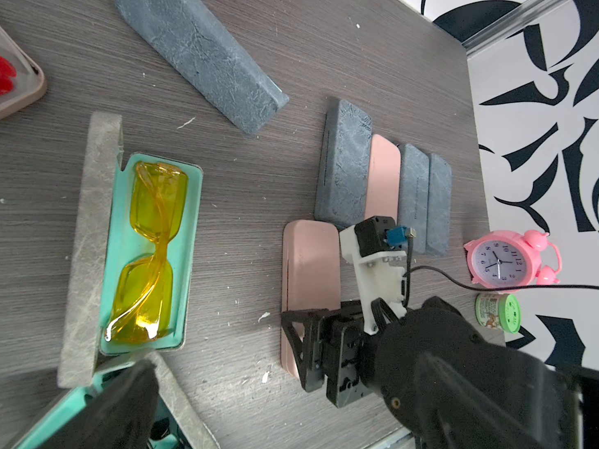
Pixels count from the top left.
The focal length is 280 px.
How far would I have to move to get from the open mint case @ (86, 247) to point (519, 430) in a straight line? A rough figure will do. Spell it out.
Twenty centimetres.
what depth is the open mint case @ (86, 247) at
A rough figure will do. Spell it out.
Sixteen centimetres.
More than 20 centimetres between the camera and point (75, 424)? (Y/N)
N.
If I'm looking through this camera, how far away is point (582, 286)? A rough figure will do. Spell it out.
Fifty-seven centimetres.
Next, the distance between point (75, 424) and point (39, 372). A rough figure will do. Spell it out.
Twenty centimetres.
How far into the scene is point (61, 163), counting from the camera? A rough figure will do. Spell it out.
Twenty-two centimetres.
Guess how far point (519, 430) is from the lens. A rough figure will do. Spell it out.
Seven centimetres.
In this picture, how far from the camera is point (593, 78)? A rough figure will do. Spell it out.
Fifty-eight centimetres.
